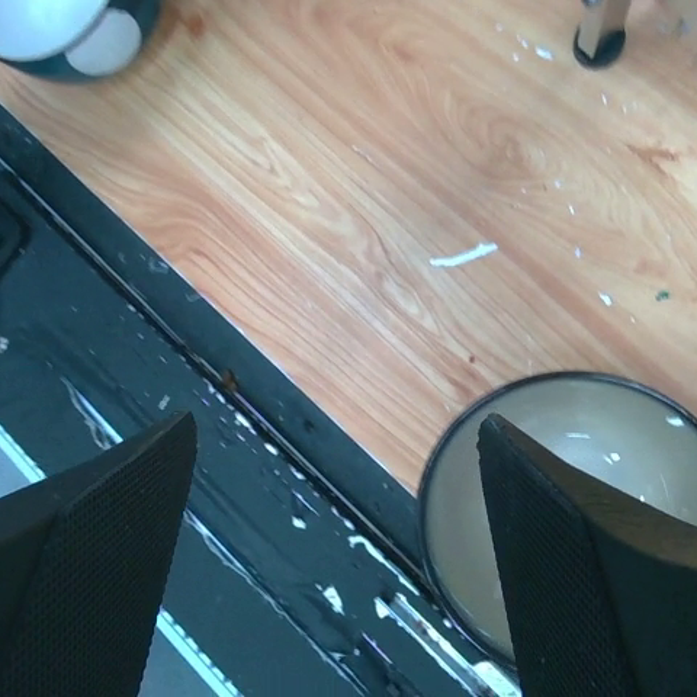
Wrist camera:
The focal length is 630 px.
Prompt: Camera distance of the bowl at pixel (612,420)? No need to be exact. Tell me briefly.
Response: About 25 centimetres.

Prompt: Which way should the end effector shift to line up with the bowl at pixel (612,420), left or right? Tell me briefly.
Response: Right.

